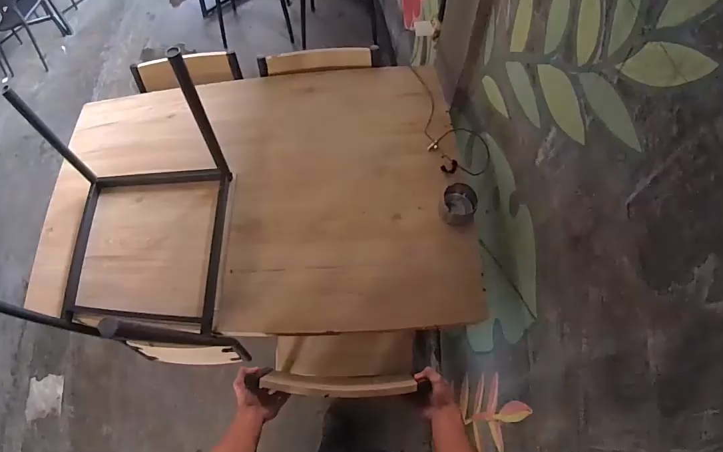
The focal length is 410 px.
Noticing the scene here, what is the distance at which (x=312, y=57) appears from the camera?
1.096 metres

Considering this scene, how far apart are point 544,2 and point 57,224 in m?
1.226

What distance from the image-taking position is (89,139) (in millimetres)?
975

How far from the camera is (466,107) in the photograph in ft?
3.595

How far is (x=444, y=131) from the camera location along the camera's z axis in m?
0.993

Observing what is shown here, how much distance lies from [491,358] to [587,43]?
0.769 metres

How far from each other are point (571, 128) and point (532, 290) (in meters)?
0.338

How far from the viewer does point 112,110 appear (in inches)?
41.22

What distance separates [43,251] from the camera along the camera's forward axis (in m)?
0.814

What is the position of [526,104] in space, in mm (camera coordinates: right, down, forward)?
(351, -234, 769)

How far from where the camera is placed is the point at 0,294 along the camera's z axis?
1.420 metres

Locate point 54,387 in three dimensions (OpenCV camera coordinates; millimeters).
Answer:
(-1289, 779, 1334)

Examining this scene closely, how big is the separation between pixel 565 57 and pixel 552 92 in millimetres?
77

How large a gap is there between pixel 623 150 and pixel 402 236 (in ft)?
1.616

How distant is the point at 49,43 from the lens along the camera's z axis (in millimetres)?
2199

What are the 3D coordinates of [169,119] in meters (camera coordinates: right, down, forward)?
(-0.530, -0.296, 1.026)

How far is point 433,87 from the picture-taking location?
1.066 m

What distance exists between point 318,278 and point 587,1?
707 mm
